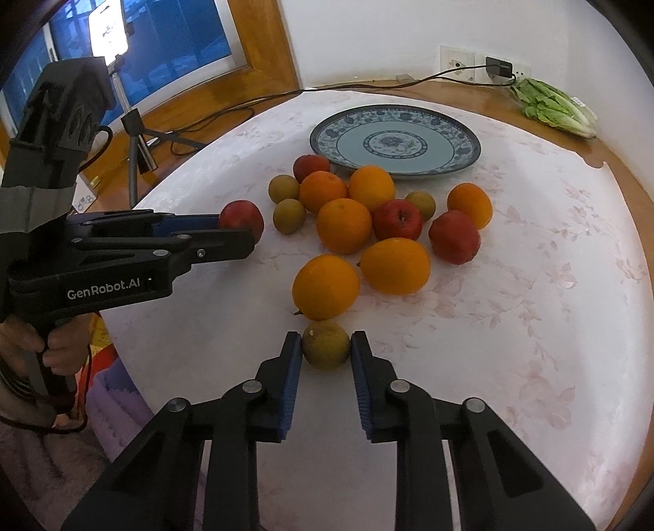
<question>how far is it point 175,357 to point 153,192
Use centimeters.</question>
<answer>26</answer>
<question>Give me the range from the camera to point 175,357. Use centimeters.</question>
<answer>14</answer>
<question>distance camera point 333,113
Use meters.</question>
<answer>0.31</answer>
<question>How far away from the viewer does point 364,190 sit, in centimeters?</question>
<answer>16</answer>
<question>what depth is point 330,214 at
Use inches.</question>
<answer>6</answer>
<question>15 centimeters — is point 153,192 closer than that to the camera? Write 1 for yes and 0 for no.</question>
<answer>0</answer>
